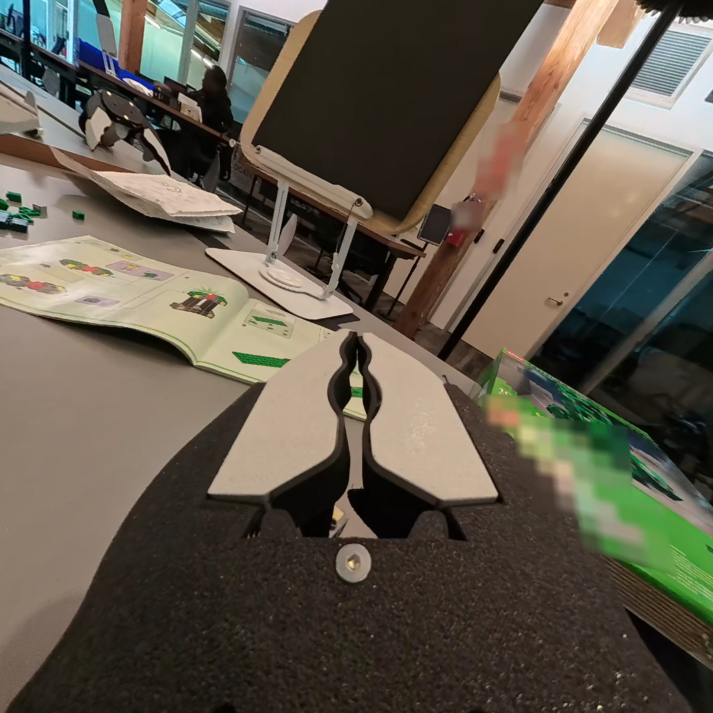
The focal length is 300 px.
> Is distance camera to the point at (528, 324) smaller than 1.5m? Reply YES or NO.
NO
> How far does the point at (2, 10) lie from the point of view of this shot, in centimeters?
459.9cm
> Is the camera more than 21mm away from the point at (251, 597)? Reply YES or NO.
YES
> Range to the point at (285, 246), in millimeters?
2615mm
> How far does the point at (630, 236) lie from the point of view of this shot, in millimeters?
2818mm
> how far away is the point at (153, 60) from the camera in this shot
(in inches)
190.9in
